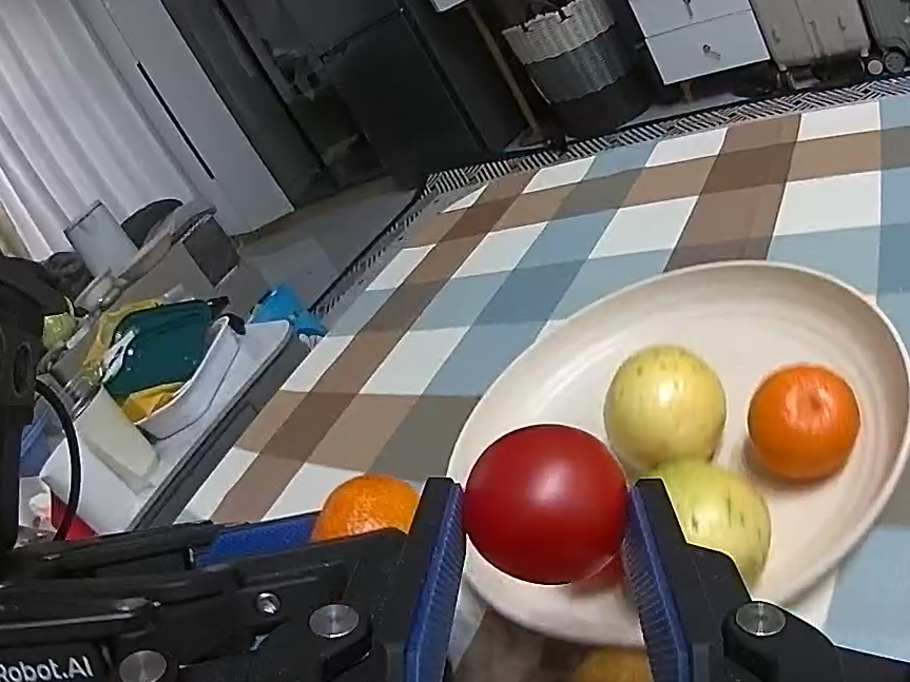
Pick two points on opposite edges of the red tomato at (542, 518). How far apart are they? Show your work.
True size ≈ 3.0 cm
Opposite edges: (532, 583), (558, 424)
Size in pixels = √((558 - 532)² + (583 - 424)²) = 161 px
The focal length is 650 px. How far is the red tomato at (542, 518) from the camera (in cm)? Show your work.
Depth = focal length · true size / size in pixels = 650 · 3.0 / 161 = 12.1 cm
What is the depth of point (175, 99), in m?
2.831
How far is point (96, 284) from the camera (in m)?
1.308
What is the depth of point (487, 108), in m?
2.220
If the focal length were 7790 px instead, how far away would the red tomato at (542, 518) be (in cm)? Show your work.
Depth = focal length · true size / size in pixels = 7790 · 3.0 / 161 = 145.2 cm
